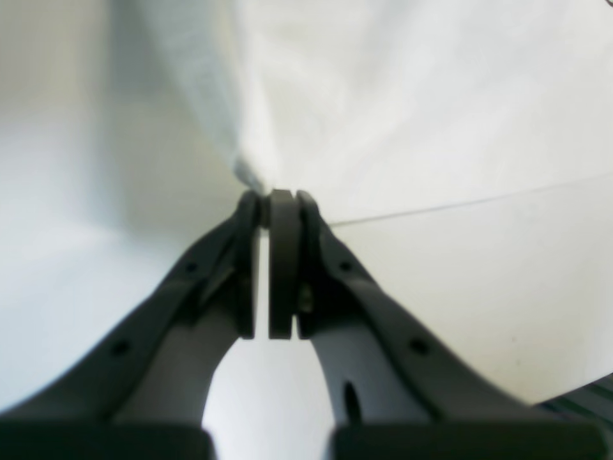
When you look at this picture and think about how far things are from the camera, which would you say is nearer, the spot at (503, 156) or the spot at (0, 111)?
The spot at (0, 111).

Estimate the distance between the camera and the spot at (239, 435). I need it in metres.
0.14 meters.

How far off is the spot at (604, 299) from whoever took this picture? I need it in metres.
0.20 meters.

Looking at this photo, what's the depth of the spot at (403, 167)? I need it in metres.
0.16 meters.

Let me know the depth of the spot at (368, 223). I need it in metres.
0.15 meters.

